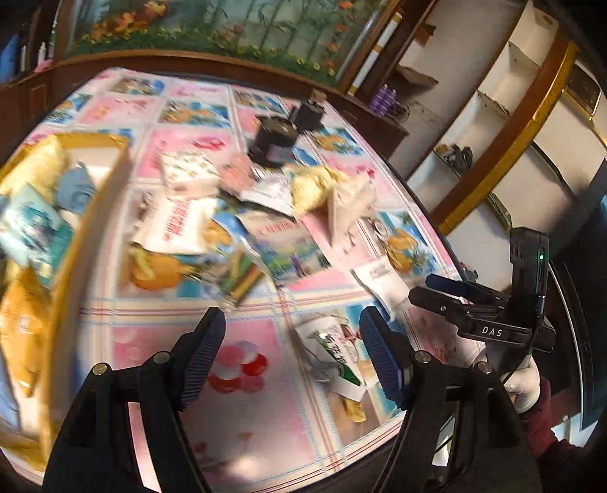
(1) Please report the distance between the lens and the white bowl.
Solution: This photo doesn't show any white bowl.
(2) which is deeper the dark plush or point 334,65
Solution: I don't see a dark plush.
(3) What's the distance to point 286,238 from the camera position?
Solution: 0.226 m.
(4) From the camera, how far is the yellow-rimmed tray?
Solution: 0.151 m.
